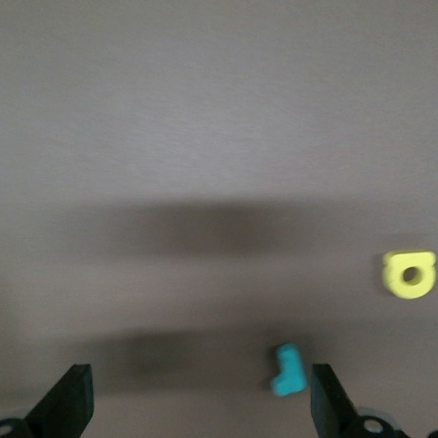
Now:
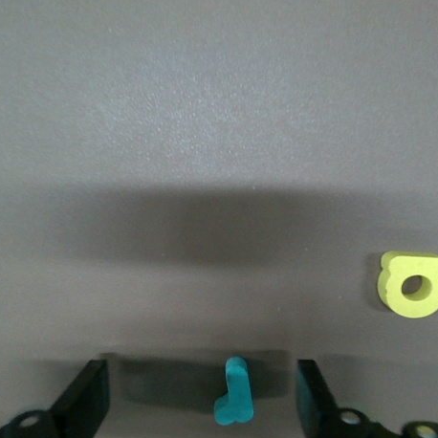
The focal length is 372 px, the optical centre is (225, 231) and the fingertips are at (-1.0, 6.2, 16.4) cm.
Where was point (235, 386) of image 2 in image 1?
[288, 366]
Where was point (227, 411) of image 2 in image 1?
[283, 385]
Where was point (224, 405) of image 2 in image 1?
[280, 382]
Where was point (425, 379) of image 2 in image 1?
[427, 344]
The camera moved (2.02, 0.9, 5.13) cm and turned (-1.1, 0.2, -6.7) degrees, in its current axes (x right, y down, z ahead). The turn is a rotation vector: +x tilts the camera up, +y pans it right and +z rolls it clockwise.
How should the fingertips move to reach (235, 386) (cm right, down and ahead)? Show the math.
Match in image 1: (288, 366)
Lens distortion: small
With the camera's turn undone = (288, 366) rotated by (1.1, -0.2, 6.7) degrees = (271, 364)
Parallax in x = 271 - 235 = 36 px
Pixels from centre = 271 - 225 = 46 px
Depth = (focal length × move right - pixels from centre × move ahead) / parallax = (372 × 2.02 - 46 × 5.13) / 36 = (751.44 - 235.98) / 36 = 515.46 / 36 = 14.3 cm
Right of the camera = (x - centre x) × depth / focal length = (235 - 225) × 14.3 / 372 = 0.4 cm
Down from the camera = (y - centre y) × depth / focal length = (386 - 231) × 14.3 / 372 = 6.0 cm
From the fingertips = (right, down, depth) - fingertips = (0.4, 6.0, 14.3) - (-1.0, 6.2, 16.4) = (1.4, -0.2, -2.1) cm
Between the fingers? yes
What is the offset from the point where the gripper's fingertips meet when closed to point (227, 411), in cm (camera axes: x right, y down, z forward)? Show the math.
Match in image 1: (283, 385)
Lens distortion: small
With the camera's turn undone = (283, 385) rotated by (1.1, -0.2, 6.7) degrees = (263, 382)
Parallax in x = 263 - 227 = 36 px
Pixels from centre = 263 - 225 = 38 px
Depth = (focal length × move right - pixels from centre × move ahead) / parallax = (372 × 2.02 - 38 × 5.13) / 36 = (751.44 - 194.94) / 36 = 556.5 / 36 = 15.5 cm
Right of the camera = (x - centre x) × depth / focal length = (227 - 225) × 15.5 / 372 = 0.1 cm
Down from the camera = (y - centre y) × depth / focal length = (411 - 231) × 15.5 / 372 = 7.5 cm
From the fingertips = (right, down, depth) - fingertips = (0.1, 7.5, 15.5) - (-1.0, 6.2, 16.4) = (1.1, 1.3, -0.9) cm
Between the fingers? maybe
